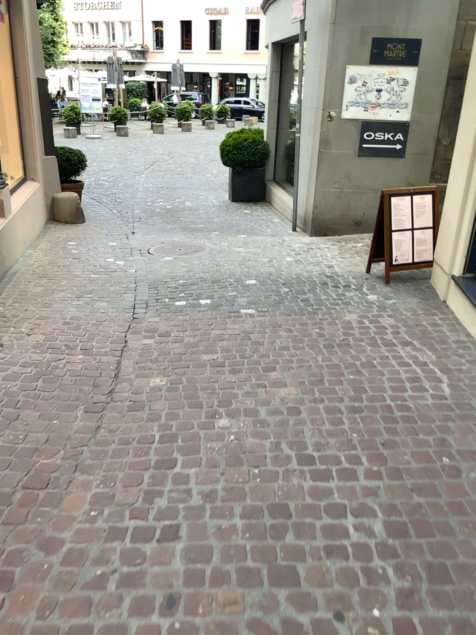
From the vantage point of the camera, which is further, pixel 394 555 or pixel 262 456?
pixel 262 456

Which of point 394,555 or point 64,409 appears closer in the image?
point 394,555

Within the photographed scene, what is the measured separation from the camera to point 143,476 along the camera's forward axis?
2.30m

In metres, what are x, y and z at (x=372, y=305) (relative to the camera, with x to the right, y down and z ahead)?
(1.11, -0.04, 4.36)

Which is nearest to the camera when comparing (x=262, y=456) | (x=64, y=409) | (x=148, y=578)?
(x=148, y=578)

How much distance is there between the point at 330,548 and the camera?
1.90 metres

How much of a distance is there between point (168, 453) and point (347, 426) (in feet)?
2.93

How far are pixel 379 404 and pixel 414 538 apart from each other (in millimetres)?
969

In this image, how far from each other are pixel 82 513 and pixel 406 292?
11.4 feet

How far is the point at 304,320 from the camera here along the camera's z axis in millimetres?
4059

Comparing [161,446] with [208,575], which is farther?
[161,446]

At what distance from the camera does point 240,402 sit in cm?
290

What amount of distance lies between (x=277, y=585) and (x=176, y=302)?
296 centimetres

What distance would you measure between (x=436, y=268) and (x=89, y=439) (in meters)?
3.48

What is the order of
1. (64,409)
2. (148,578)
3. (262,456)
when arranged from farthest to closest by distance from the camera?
(64,409)
(262,456)
(148,578)

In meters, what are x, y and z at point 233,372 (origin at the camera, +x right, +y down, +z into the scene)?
(-0.02, 0.38, 3.25)

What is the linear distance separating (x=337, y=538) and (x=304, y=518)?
0.49 ft

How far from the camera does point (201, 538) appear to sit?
1947mm

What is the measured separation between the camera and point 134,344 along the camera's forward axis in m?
3.65

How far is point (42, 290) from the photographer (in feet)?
15.2

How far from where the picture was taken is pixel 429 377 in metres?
3.14

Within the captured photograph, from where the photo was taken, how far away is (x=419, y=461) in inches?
92.8

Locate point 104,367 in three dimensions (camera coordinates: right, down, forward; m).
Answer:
(-0.83, 0.35, 3.31)
